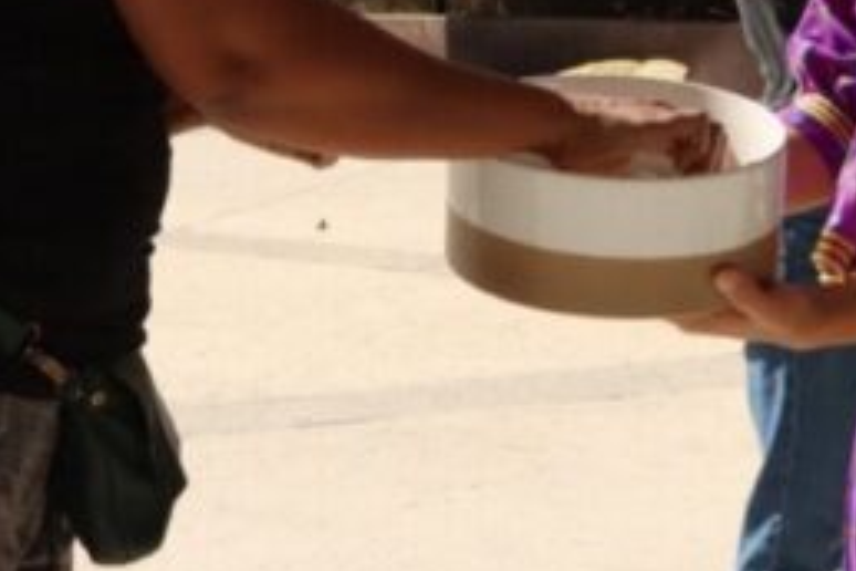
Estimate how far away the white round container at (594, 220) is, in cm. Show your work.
Endpoints: (444, 198), (783, 198)
Actual span ≈ 27.4 cm
Apparent span = 783 - 444 = 339 px
Focal length ≈ 2660 px
Distance from the camera = focal length · actual span / apparent span = 2660 · 27.4 / 339 = 215.0 cm
